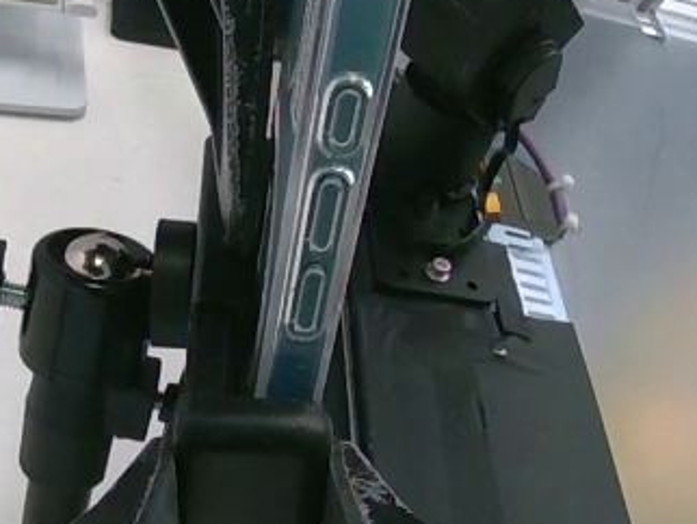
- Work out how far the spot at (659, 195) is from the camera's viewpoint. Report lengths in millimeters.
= 610
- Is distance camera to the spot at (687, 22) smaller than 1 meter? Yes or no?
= Yes
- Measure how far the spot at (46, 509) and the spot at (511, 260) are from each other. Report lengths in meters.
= 0.360
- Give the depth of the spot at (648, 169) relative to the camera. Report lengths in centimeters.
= 62.6
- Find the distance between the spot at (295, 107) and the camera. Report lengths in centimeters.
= 12.4
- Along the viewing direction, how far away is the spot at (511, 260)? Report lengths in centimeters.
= 50.9
